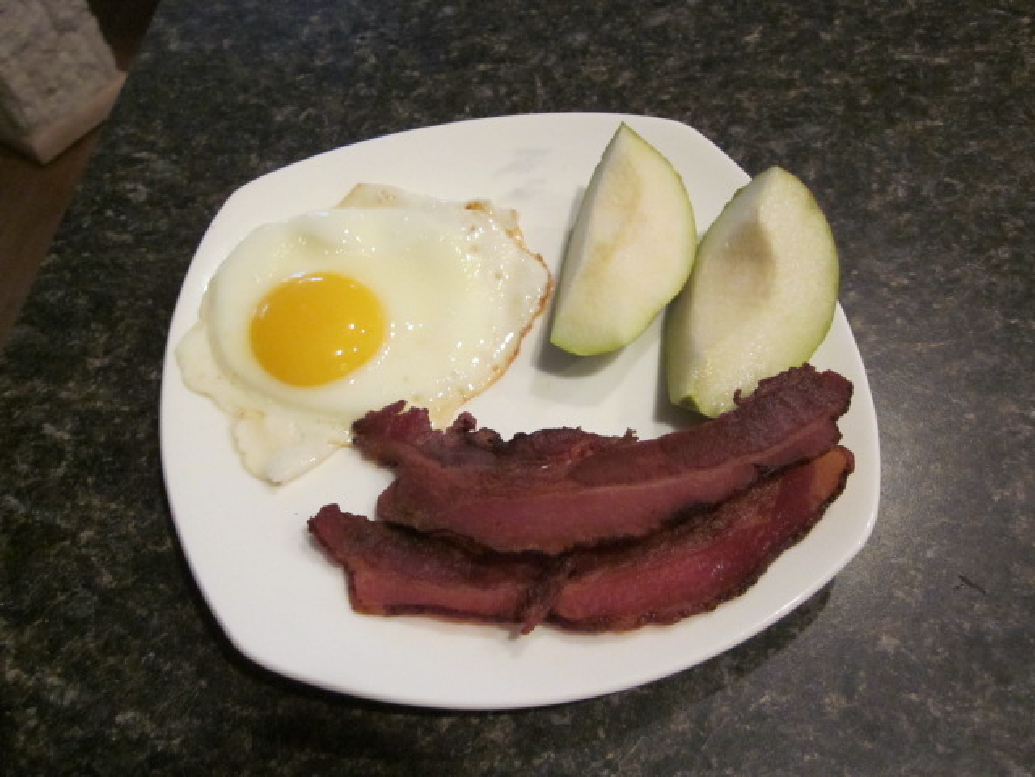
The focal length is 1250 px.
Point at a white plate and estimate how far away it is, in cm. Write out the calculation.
Location: (531, 395)
Edge pixels: (215, 614), (744, 182)
Apparent size = sqrt((744 - 215)**2 + (614 - 182)**2) = 683 px
Real size ~ 20.4 cm
Depth = focal length * real size / apparent size = 1250 * 20.4 / 683 = 37.3 cm
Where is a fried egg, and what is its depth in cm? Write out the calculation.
Location: (361, 321)
Edge pixels: (193, 389), (532, 253)
Apparent size = sqrt((532 - 193)**2 + (389 - 253)**2) = 365 px
Real size ~ 12.0 cm
Depth = focal length * real size / apparent size = 1250 * 12.0 / 365 = 41.1 cm
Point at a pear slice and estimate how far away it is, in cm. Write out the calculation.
Location: (752, 293)
Edge pixels: (697, 410), (804, 186)
Apparent size = sqrt((804 - 697)**2 + (410 - 186)**2) = 248 px
Real size ~ 7.8 cm
Depth = focal length * real size / apparent size = 1250 * 7.8 / 248 = 39.3 cm
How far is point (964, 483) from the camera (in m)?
0.394
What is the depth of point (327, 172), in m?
0.439
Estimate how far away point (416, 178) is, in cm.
44.2
